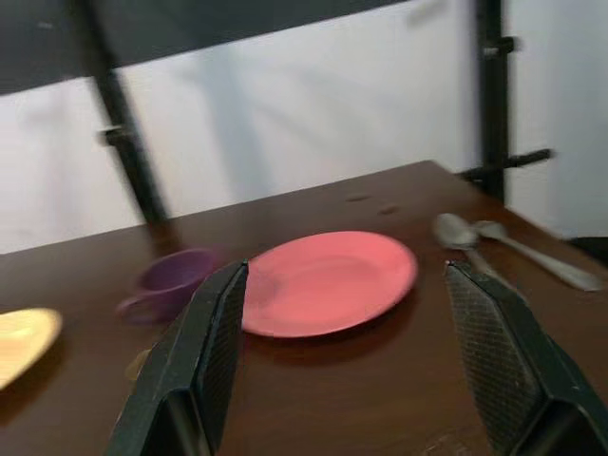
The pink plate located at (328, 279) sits 0.423 m from the camera.
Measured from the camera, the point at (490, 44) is 0.785 m away.
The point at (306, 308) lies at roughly 0.378 m from the camera.
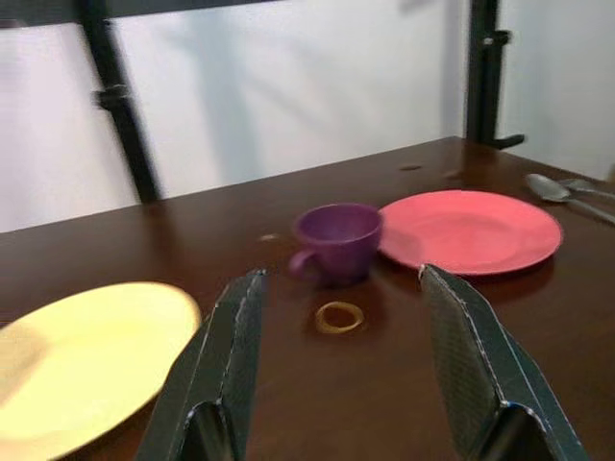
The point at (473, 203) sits 0.493 m from the camera.
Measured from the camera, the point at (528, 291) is 0.336 m away.
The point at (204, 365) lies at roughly 0.072 m from the camera.
